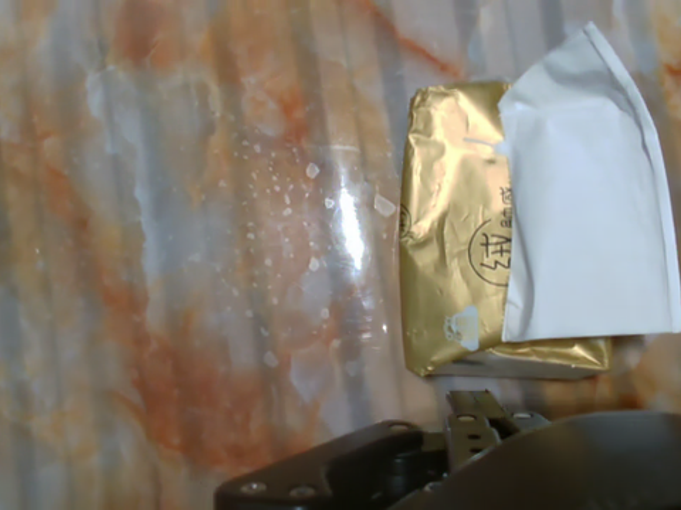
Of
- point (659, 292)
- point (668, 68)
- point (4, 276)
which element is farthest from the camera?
point (4, 276)

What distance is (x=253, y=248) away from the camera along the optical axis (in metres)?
0.350

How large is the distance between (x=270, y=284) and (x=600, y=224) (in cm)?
17.1

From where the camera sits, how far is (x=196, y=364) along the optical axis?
1.141ft

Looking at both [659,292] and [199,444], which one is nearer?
[659,292]

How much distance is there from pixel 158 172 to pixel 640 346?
0.899ft

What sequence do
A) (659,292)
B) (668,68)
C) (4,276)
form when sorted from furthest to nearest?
(4,276) > (668,68) > (659,292)

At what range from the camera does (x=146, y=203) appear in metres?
0.358

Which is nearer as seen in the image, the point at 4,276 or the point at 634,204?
the point at 634,204

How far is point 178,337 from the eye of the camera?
350mm

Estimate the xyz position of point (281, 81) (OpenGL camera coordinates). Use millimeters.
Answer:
(-32, 96, -357)

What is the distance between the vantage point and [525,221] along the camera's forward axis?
0.275 m

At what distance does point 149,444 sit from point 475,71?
266mm

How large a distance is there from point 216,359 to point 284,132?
0.423 feet

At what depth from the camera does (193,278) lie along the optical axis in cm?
35.2

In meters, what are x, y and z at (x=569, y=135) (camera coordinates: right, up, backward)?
(0.099, 0.052, -0.274)

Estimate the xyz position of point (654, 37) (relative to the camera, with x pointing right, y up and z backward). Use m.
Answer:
(0.168, 0.117, -0.340)

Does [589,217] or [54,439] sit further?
[54,439]

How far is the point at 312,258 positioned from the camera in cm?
34.7

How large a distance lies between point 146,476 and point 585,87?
0.289m

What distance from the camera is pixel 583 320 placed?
259 mm

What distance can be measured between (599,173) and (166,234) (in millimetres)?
224

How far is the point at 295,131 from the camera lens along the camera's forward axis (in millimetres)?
354
